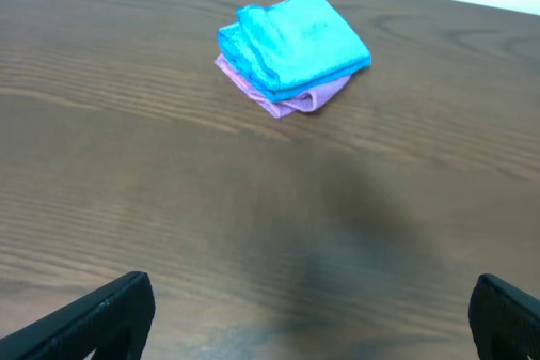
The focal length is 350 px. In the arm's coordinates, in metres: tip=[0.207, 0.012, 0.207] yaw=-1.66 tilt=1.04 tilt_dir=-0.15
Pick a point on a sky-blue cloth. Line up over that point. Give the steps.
Sky-blue cloth: pixel (292, 46)
Where the gripper would land: (278, 357)
Error right in the picture ≈ -0.003 m
Error up in the picture ≈ 0.303 m
Picture right, in the arm's axes = (cos(yaw), sin(yaw)) = (cos(-1.66), sin(-1.66)) = (-0.089, -0.996)
Picture up, in the arm's axes = (-sin(yaw), cos(yaw)) = (0.996, -0.089)
Move = error right · picture right + error up · picture up = -0.003 · (-0.089, -0.996) + 0.303 · (0.996, -0.089) = (0.302, -0.024) m
New position = tip + move = (0.207, 0.012) + (0.302, -0.024) = (0.509, -0.012) m
Length of the move = √(0.302² + (-0.024)²) = 0.303 m
Lined up to begin with (within 0.02 m)? 0.303 ≥ 0.02, so no
